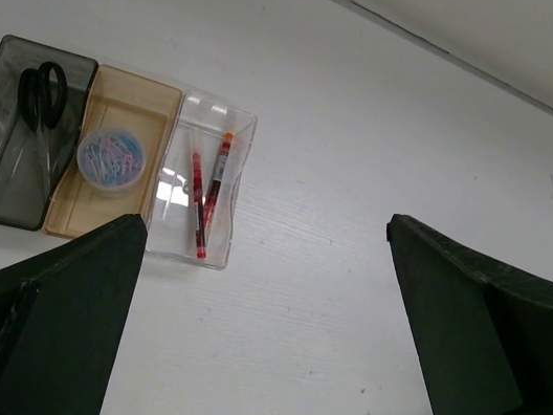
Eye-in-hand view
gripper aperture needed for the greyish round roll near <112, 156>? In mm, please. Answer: roughly 57 millimeters
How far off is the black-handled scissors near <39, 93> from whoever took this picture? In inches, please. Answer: roughly 15.0 inches
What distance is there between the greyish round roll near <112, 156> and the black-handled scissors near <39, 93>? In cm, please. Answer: roughly 9.2 centimeters
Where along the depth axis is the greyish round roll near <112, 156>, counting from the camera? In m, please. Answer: roughly 0.377 meters
